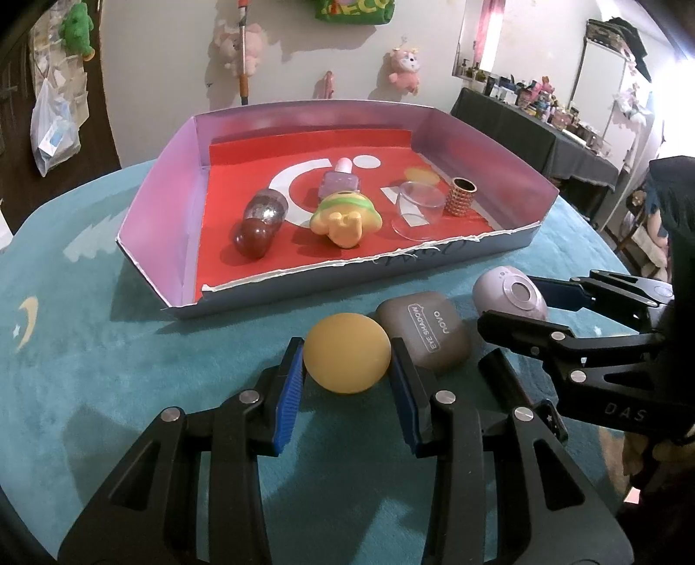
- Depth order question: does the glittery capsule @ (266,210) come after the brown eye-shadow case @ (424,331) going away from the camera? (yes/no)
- yes
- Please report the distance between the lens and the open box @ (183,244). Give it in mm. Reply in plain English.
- In camera coordinates, the open box @ (183,244) has a depth of 172 mm.
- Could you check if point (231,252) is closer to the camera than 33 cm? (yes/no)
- yes
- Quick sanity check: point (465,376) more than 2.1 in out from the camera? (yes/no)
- yes
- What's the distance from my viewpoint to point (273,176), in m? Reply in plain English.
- From the viewpoint of this photo, point (273,176) is 0.254 m away.
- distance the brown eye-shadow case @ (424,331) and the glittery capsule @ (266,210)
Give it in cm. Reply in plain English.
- The Euclidean distance from the brown eye-shadow case @ (424,331) to the glittery capsule @ (266,210) measures 12.8 cm.
